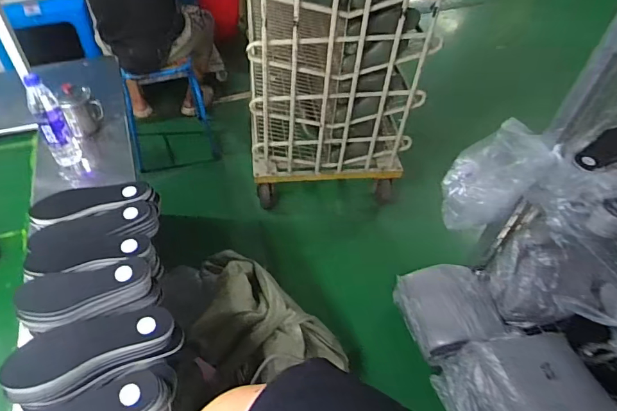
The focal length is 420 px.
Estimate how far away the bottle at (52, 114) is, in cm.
95.0
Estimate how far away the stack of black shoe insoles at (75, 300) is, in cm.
70.9
